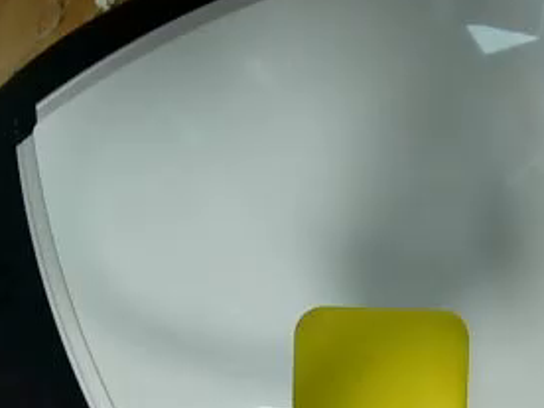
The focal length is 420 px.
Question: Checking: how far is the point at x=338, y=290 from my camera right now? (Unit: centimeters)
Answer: It's about 20.2 cm away.

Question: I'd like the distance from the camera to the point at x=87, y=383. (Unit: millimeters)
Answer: It's about 216 mm away.

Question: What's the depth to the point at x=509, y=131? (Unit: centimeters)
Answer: It's roughly 20.4 cm from the lens.

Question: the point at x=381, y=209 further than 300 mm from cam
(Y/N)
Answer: N

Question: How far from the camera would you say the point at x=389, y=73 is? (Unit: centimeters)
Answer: About 22.3 cm from the camera.

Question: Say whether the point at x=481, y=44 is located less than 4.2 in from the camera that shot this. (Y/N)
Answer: N

